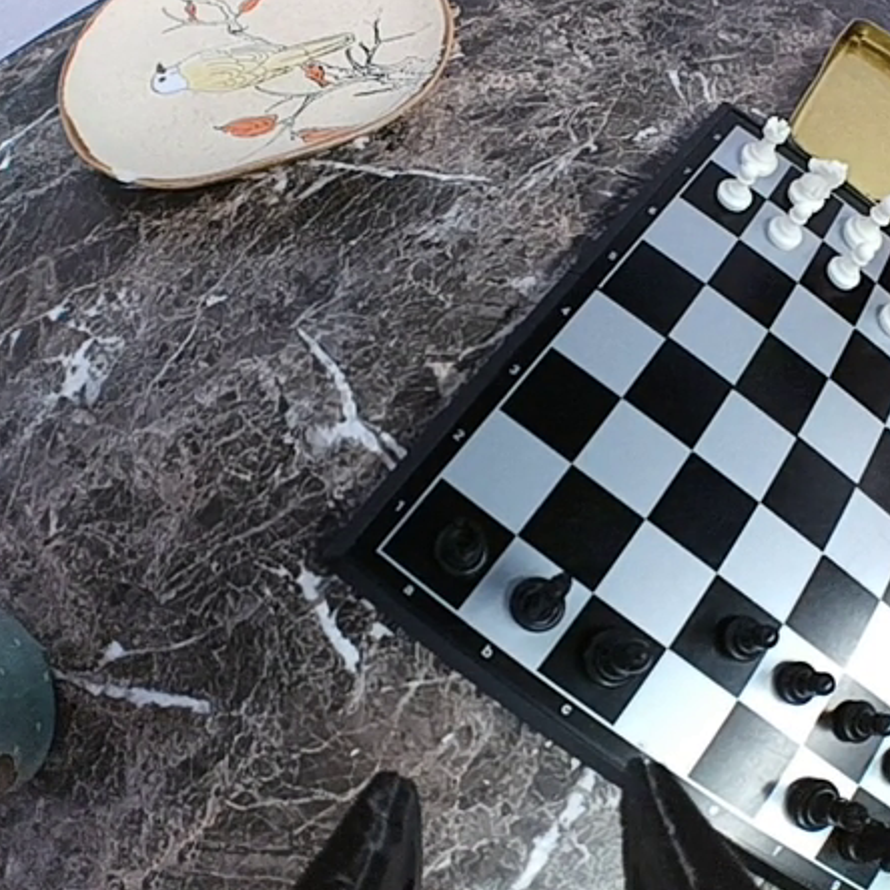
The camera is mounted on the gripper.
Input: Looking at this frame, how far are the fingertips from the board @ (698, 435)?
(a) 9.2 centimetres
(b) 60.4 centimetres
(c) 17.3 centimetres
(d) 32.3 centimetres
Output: (c) 17.3 centimetres
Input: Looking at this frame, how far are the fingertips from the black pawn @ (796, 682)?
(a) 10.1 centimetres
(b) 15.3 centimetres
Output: (b) 15.3 centimetres
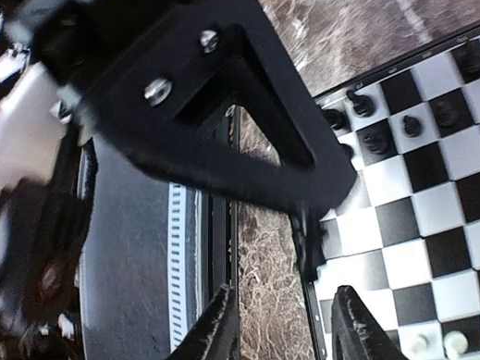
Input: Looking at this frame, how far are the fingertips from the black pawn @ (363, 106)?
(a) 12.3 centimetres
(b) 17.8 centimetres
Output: (b) 17.8 centimetres
